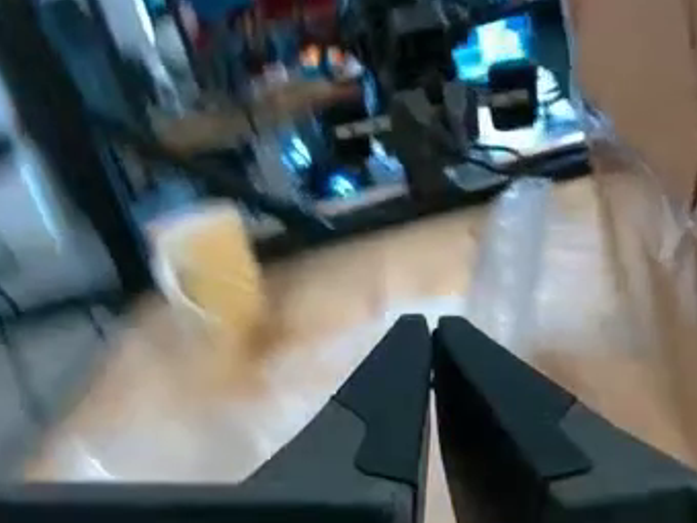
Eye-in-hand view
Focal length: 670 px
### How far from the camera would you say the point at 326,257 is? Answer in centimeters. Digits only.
79.1

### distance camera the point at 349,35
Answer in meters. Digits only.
0.630

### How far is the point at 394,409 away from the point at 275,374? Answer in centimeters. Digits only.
49.9

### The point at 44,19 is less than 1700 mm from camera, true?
yes

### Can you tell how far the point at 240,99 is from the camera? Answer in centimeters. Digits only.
219.6

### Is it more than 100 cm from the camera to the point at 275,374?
no

